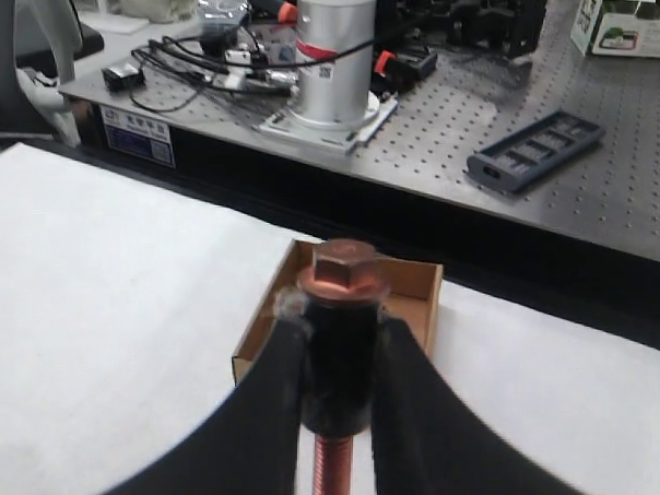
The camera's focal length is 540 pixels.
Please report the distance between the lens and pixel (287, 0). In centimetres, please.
approx. 76.9 centimetres
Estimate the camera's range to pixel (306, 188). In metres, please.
approx. 0.620 metres
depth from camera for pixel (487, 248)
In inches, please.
approx. 21.9 inches
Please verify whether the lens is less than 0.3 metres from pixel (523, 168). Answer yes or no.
no
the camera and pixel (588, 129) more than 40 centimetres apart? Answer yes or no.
yes
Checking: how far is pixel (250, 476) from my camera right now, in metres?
approx. 0.066 metres
